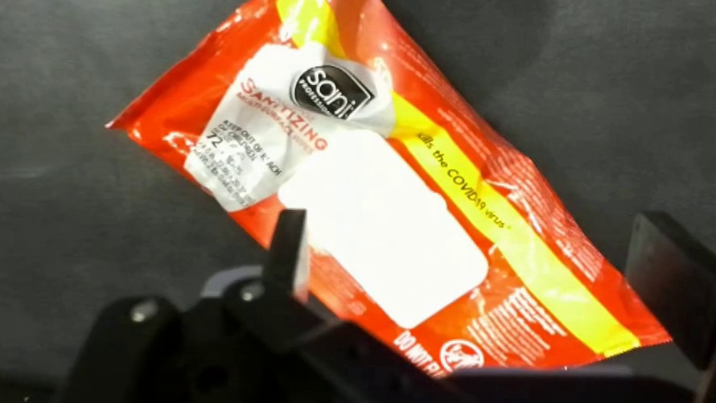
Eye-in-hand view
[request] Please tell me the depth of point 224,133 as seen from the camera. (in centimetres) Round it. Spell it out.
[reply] Thirty centimetres.
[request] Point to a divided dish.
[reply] No divided dish in view.
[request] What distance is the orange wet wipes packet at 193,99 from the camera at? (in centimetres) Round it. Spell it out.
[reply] Twenty-nine centimetres.
